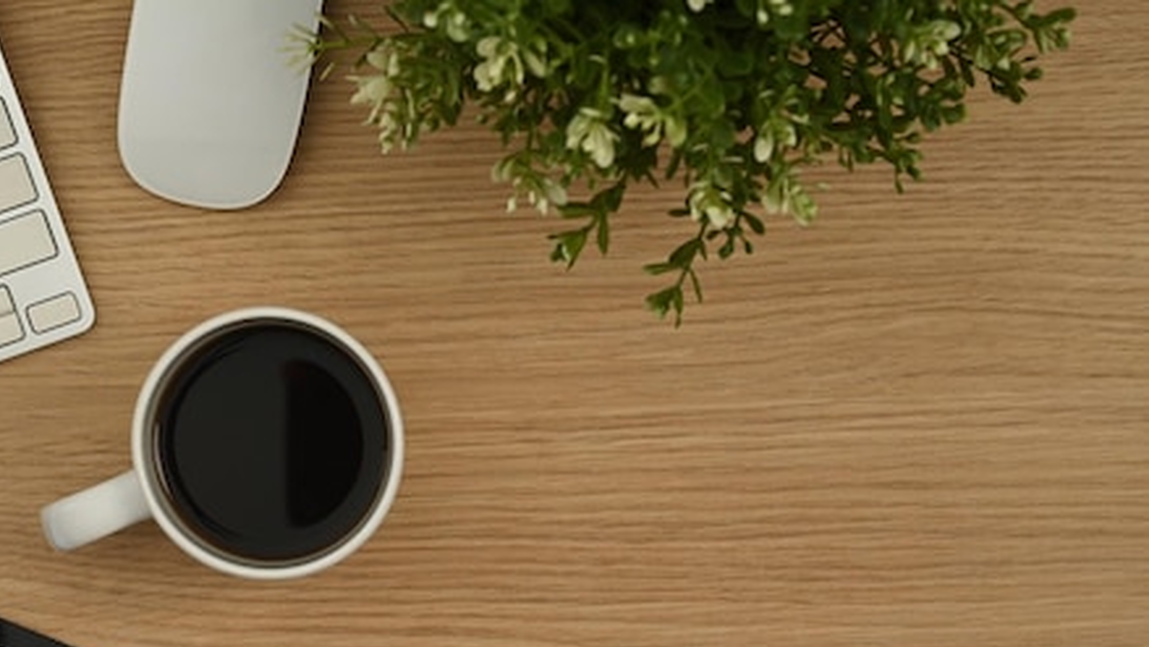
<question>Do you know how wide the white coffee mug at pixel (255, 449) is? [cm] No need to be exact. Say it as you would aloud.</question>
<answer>Eight centimetres.</answer>
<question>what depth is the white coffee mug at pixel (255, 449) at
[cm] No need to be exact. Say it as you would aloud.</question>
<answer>Seventy-four centimetres.</answer>
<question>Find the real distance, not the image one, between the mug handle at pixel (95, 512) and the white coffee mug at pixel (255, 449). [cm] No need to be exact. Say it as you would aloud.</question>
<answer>Six centimetres.</answer>
